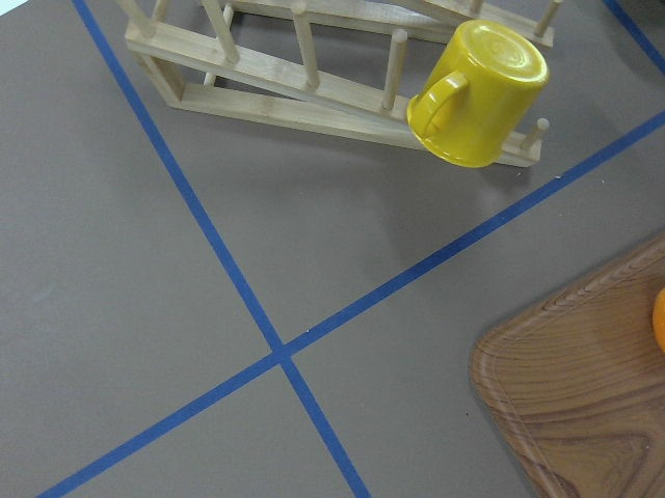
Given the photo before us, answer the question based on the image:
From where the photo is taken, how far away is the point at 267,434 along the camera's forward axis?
363 mm

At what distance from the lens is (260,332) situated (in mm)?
378

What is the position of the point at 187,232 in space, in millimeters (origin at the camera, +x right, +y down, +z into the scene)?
(-118, -15, 394)

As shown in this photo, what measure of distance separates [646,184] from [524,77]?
178 mm

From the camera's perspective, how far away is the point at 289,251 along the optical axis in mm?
390

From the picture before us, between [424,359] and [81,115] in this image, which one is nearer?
[424,359]

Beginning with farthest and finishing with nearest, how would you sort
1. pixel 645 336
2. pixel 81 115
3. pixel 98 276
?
pixel 81 115 → pixel 98 276 → pixel 645 336

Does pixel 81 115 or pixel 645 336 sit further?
pixel 81 115

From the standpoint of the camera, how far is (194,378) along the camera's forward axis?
14.68 inches

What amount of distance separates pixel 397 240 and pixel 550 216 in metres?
0.124

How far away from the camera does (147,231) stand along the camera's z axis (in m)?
0.395

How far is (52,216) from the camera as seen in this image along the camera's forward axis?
40.0 centimetres

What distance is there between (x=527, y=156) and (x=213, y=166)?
0.254 meters

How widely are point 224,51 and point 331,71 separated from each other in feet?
0.386

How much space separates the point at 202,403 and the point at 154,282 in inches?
4.04

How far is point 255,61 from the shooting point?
1.108 ft

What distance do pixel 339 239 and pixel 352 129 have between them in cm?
9.0

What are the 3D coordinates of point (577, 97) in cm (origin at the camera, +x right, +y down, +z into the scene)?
(20.7, -13.0, 40.7)

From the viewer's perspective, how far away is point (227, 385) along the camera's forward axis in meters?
0.371

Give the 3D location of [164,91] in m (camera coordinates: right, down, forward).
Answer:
(-0.136, -0.129, 0.391)

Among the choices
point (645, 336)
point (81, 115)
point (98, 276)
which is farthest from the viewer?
point (81, 115)

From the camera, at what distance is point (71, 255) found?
39.3 cm

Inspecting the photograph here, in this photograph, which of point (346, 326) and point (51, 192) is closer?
point (346, 326)
